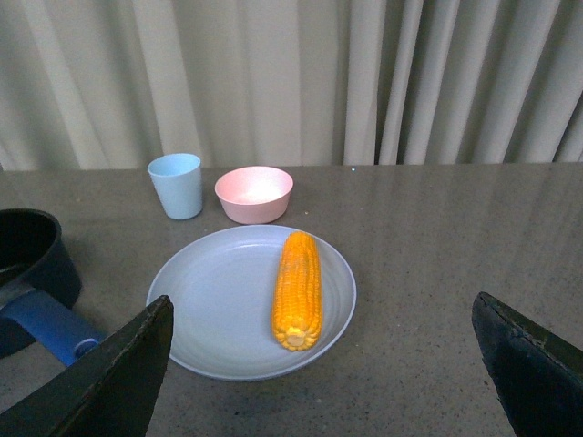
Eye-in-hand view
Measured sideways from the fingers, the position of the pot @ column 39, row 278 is 261 millimetres to the left.
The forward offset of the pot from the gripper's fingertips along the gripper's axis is 206 millimetres.
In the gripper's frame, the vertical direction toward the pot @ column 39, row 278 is down.
